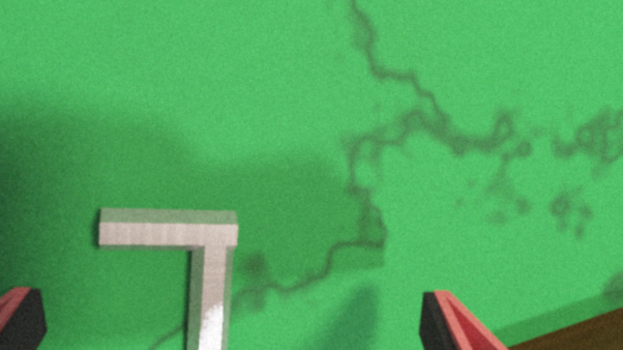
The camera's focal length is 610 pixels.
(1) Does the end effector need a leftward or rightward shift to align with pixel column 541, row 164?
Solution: Right, I think.
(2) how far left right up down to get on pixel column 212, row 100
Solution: 0.01 meters to the left and 0.04 meters up, roughly.
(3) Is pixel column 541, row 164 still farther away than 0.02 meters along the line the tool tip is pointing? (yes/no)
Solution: Yes
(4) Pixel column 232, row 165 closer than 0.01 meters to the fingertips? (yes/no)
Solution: No
